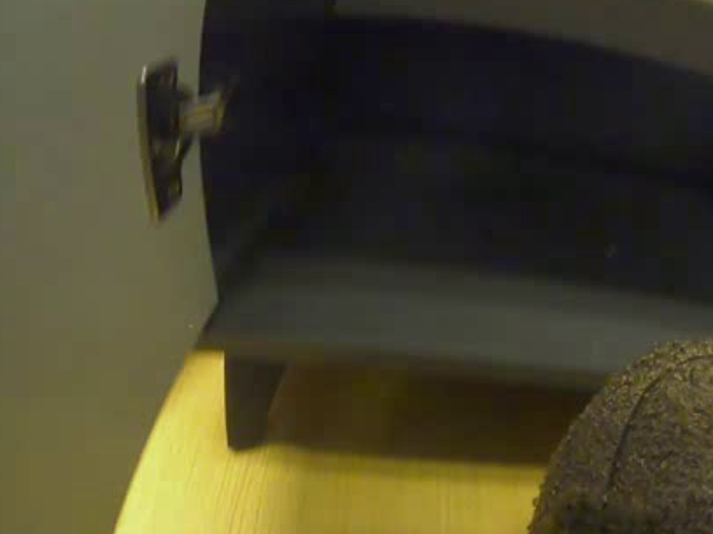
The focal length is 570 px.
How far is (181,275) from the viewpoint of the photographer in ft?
0.800

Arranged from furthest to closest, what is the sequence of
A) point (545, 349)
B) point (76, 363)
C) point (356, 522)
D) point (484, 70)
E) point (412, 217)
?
point (484, 70) → point (412, 217) → point (356, 522) → point (545, 349) → point (76, 363)

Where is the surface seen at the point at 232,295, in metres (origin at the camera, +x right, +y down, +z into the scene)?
(-0.067, 0.014, 0.298)

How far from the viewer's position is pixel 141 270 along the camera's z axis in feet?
0.683

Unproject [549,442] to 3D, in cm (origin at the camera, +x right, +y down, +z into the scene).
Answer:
(13.3, 13.8, 35.5)

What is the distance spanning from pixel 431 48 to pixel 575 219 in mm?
217

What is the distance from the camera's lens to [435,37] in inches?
17.61

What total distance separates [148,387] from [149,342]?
0.067 feet

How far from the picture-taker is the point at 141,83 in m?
0.175

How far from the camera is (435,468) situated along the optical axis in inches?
13.43

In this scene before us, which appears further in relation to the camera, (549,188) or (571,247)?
(549,188)

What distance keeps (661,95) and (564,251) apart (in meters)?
0.230

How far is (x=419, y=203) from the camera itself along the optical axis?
1.278 feet

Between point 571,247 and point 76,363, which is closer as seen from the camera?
point 76,363

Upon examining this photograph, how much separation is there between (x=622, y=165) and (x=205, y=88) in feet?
1.285

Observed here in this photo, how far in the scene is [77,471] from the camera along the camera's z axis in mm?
163

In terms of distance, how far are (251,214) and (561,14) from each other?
302 mm

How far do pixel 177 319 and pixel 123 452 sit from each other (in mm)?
72

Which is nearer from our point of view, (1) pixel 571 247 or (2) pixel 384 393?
(1) pixel 571 247

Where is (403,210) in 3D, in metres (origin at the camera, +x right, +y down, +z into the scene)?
(0.030, -0.043, 0.379)

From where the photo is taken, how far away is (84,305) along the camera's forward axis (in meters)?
0.171

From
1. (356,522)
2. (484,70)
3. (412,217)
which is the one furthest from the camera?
(484,70)

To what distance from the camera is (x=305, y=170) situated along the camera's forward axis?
43.7 centimetres
